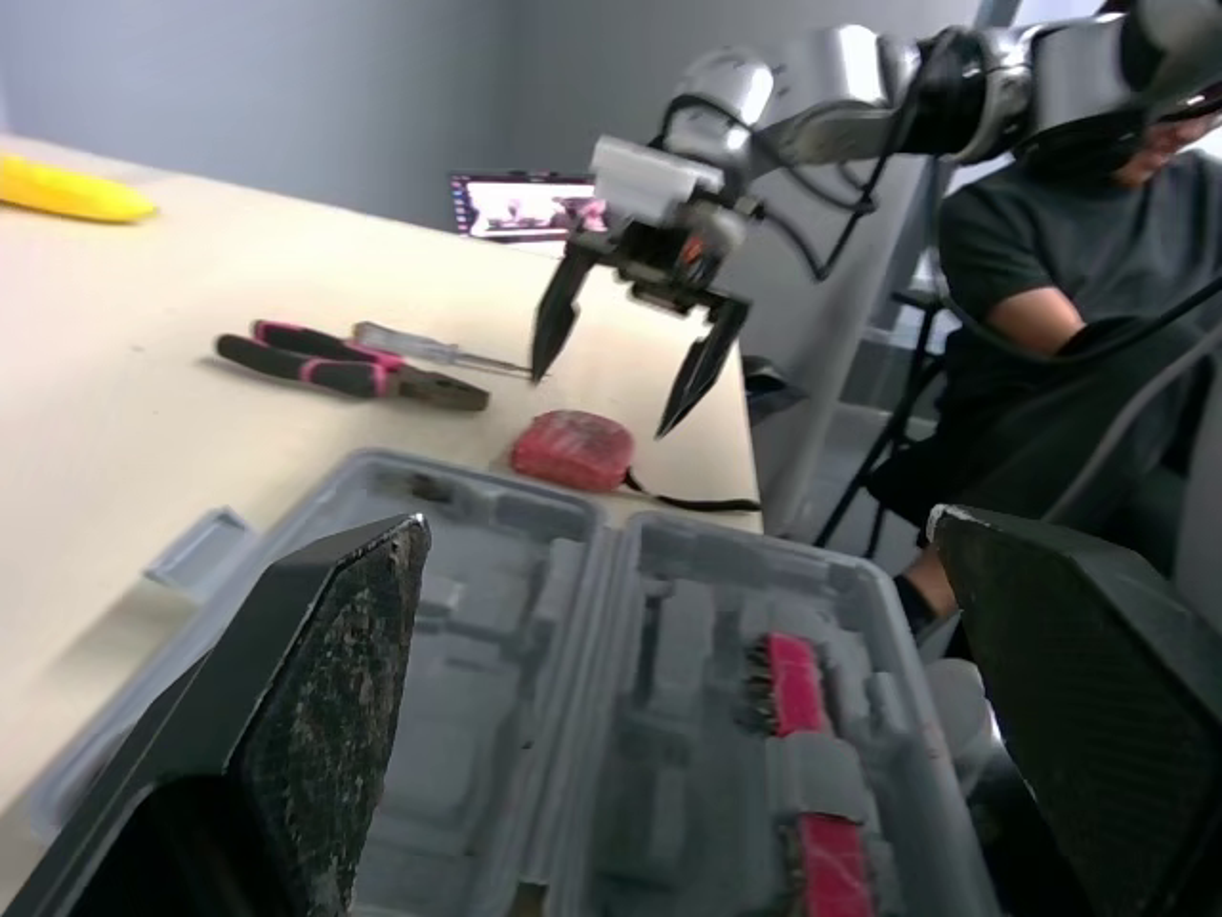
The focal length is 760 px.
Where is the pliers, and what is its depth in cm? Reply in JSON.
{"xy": [287, 352], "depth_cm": 41.7}
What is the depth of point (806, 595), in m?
0.311
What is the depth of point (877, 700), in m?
0.256
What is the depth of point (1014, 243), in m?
0.951
